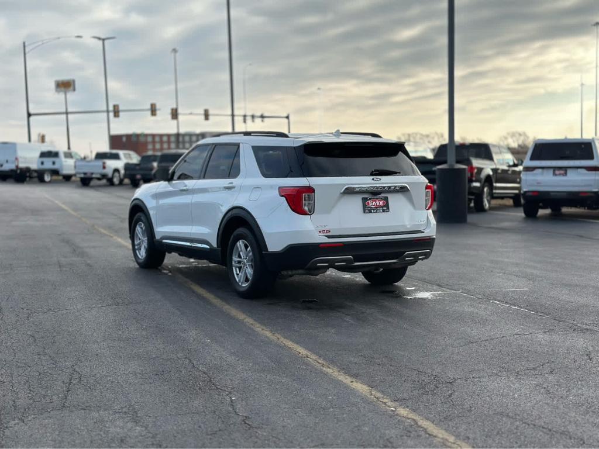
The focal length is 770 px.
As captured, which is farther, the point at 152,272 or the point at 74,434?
the point at 152,272

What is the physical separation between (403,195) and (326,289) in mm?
1549

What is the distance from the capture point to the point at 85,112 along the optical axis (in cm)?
6269

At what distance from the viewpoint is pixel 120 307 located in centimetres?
800

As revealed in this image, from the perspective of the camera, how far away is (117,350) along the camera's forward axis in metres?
6.23

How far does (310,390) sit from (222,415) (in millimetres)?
705

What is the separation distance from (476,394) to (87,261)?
26.0 feet

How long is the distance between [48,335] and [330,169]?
3.19 metres

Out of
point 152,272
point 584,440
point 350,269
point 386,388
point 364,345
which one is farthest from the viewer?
point 152,272

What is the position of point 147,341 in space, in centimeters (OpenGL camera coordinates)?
(-129, -99, -651)

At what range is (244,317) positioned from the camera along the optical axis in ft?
24.4

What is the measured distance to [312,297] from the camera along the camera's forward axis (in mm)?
8562

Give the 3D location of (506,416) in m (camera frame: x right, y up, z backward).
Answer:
(1.23, -1.14, -4.57)

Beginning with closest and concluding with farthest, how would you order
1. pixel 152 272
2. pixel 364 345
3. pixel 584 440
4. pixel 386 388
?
pixel 584 440
pixel 386 388
pixel 364 345
pixel 152 272

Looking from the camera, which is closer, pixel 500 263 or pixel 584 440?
pixel 584 440

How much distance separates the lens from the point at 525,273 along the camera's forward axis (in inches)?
402

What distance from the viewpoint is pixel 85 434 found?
434 centimetres

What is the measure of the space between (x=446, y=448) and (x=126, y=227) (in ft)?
46.6

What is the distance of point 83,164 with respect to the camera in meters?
42.7

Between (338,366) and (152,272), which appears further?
(152,272)

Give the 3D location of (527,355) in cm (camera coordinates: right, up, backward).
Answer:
(177, -102, -597)

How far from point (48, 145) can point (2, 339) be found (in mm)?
47932

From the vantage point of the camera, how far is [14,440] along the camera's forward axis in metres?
4.25
